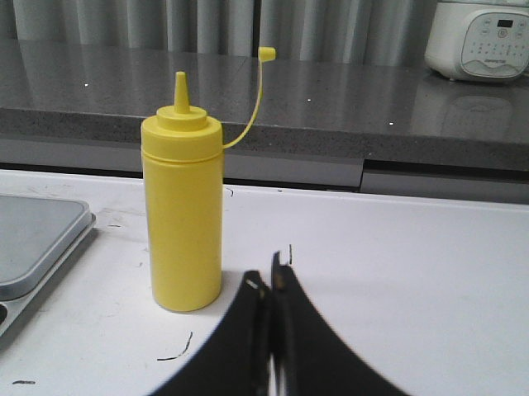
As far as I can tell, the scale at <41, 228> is 401 millimetres from the camera.
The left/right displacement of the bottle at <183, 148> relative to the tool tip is 61 millimetres left.
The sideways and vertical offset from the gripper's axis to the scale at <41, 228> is 220 millimetres left and 107 millimetres down.
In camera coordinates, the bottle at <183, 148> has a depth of 294 millimetres.
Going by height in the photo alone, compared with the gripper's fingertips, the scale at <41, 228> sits higher.
